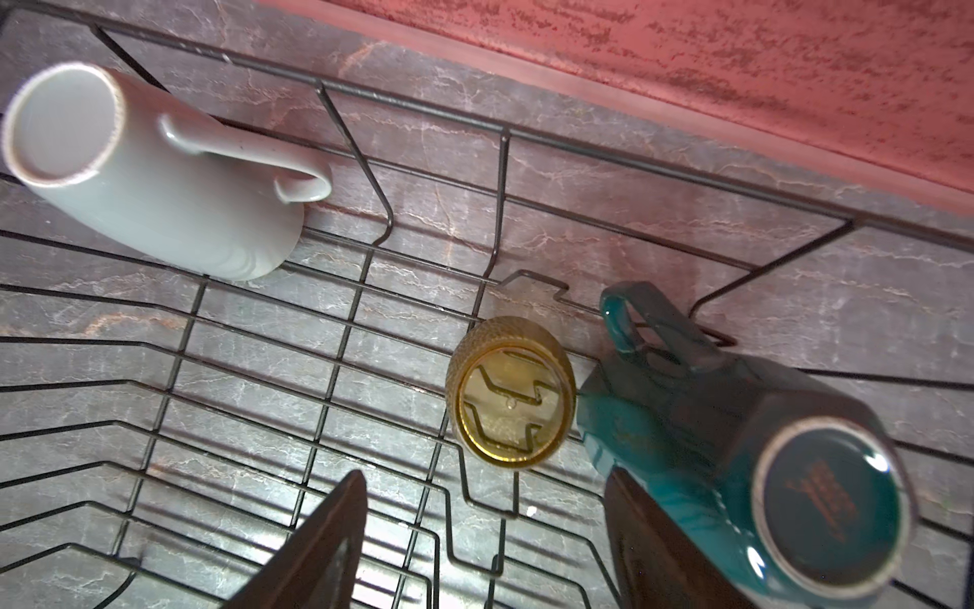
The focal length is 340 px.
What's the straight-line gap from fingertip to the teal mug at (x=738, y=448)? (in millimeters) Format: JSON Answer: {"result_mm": 80}
